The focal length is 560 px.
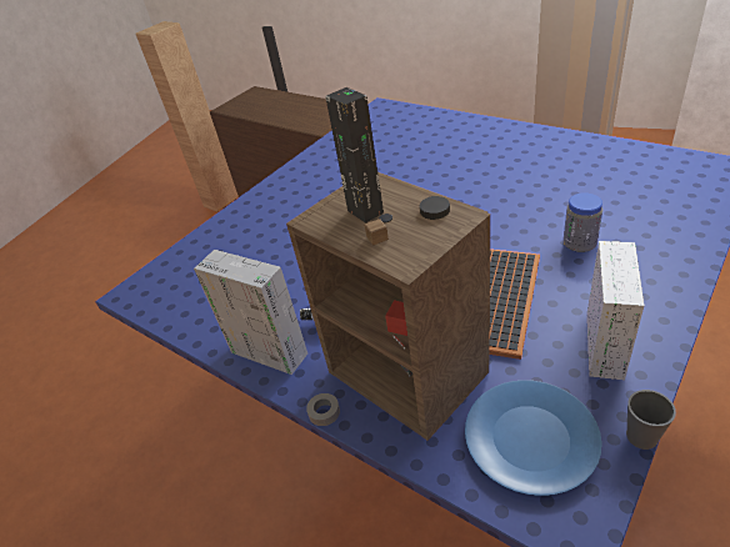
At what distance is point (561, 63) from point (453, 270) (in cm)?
182.5

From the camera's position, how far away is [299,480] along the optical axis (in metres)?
1.834

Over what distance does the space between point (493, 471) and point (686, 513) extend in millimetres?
1093

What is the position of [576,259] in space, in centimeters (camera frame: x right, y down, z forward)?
(46.7, -3.2, 121.5)

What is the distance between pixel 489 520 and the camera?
0.814 m

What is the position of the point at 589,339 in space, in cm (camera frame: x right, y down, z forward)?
(41.4, 12.1, 101.7)

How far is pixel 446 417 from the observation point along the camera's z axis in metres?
0.951

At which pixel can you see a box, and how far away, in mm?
[614, 310], 865 mm

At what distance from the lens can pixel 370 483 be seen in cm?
178.7

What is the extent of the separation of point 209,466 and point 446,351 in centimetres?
137.2

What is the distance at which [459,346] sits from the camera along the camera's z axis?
0.879m

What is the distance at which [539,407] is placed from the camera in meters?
0.941

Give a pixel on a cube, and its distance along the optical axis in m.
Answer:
(376, 231), 0.759 m

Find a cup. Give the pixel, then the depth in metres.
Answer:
(650, 412), 0.869 metres

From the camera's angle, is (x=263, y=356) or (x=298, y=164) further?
(x=298, y=164)

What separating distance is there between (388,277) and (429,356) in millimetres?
161

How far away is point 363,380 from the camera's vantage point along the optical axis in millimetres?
1027

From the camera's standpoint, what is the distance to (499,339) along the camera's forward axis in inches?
41.56

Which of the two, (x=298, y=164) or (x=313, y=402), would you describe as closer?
(x=313, y=402)

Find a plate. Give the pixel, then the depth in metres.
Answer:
(533,437), 0.900 metres

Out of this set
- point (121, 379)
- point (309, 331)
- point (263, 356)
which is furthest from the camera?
point (121, 379)
